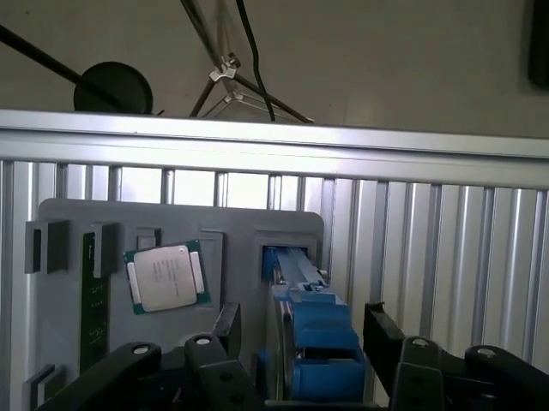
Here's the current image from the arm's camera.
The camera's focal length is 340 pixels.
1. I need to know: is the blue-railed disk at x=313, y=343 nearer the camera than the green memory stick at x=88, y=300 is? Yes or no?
Yes.
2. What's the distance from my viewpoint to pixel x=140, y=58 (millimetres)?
1017 mm or so.
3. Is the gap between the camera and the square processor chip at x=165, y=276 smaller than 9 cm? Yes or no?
No.
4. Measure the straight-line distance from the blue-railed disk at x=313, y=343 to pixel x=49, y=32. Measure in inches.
50.3 in
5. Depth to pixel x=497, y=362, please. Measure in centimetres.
About 10.3 cm.
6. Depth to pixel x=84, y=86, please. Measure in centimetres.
Roughly 87.5 cm.
